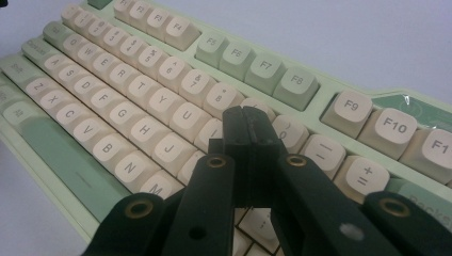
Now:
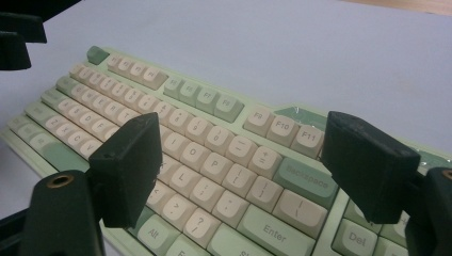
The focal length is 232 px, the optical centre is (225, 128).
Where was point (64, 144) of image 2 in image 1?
[52, 120]
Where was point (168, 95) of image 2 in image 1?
[201, 60]
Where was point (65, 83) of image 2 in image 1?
[55, 32]
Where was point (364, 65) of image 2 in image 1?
out of view
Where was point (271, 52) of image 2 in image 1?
[337, 11]
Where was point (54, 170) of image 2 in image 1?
[36, 155]
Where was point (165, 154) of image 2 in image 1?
[199, 149]
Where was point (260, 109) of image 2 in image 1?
[355, 95]
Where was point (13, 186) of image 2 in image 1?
out of view
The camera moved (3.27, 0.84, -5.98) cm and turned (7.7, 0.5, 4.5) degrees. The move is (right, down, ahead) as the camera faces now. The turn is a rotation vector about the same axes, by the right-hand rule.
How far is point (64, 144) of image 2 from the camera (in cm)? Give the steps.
In image 1: (52, 120)
Lens distortion: small
Without the rotation = (52, 120) rotated by (-7.7, -0.5, -4.5) degrees = (48, 165)
Parallax in y = 165 − 144 = 21 px
Pixels from centre = 165 − 128 = 37 px
Depth = (focal length × move down − pixels from centre × move ahead) / parallax = (232 × 0.84 − 37 × (-5.98)) / 21 = (194.88 − (-221.26)) / 21 = 416.14 / 21 = 19.8 cm
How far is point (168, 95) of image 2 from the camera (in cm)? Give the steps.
In image 1: (201, 60)
Lens distortion: small
Without the rotation = (201, 60) rotated by (-7.7, -0.5, -4.5) degrees = (196, 95)
Parallax in x = 196 − 168 = 28 px
Pixels from centre = 196 − 225 = -29 px
Depth = (focal length × move right − pixels from centre × move ahead) / parallax = (232 × 3.27 − (-29) × (-5.98)) / 28 = (758.64 − 173.42) / 28 = 585.22 / 28 = 20.9 cm
